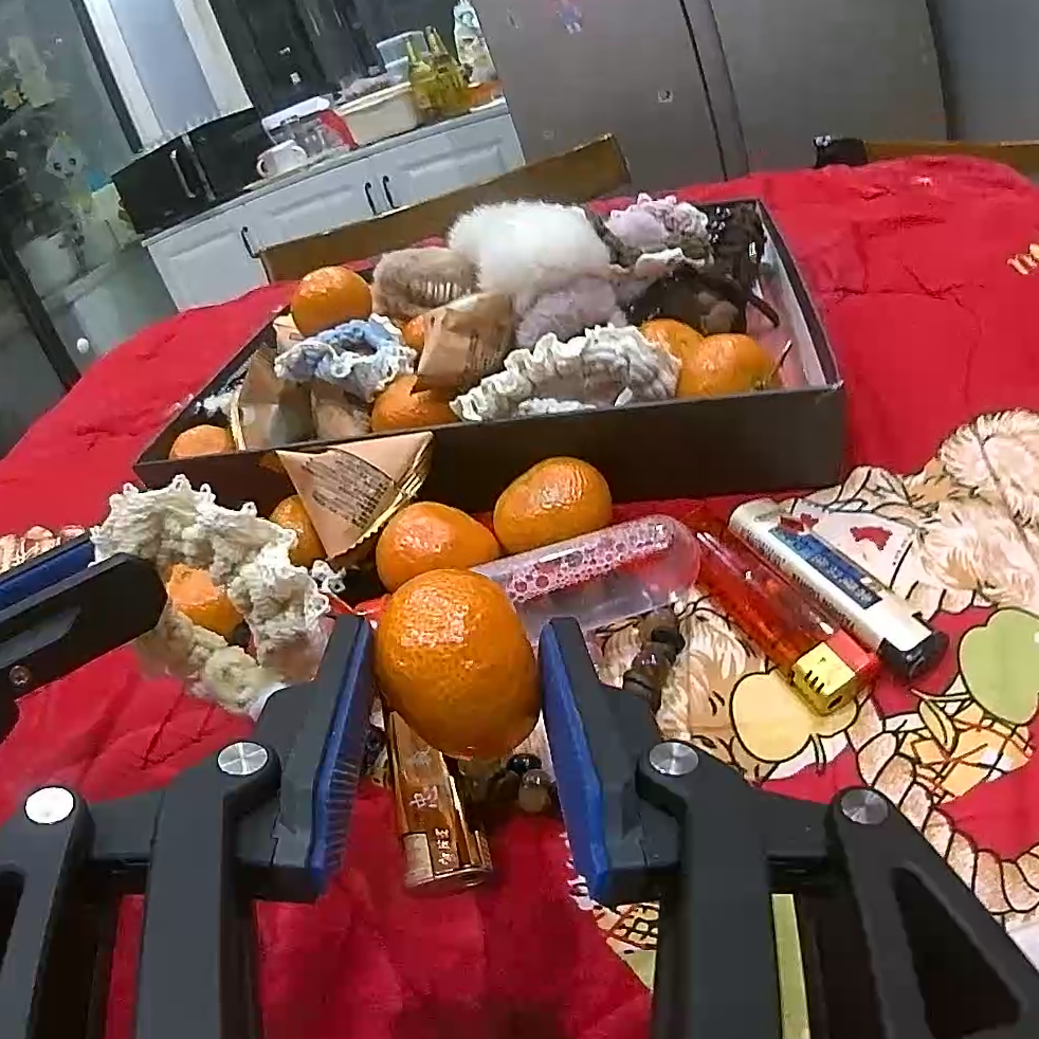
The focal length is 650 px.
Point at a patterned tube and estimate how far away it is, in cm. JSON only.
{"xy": [594, 566], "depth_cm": 16.5}
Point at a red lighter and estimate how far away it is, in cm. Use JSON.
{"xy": [773, 608], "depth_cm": 15.9}
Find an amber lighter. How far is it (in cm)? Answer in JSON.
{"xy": [440, 820], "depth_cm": 14.0}
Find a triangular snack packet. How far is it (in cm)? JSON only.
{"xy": [361, 481], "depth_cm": 21.5}
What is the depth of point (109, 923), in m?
0.062
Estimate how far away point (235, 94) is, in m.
1.963
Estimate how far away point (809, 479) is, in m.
0.196
